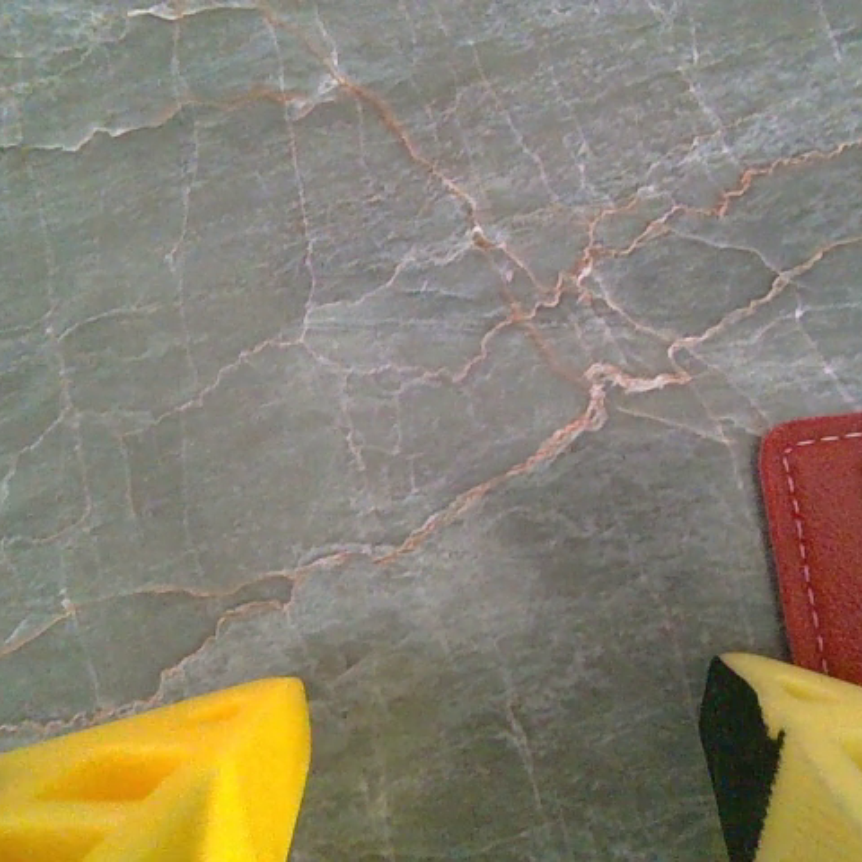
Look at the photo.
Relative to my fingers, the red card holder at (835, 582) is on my right.
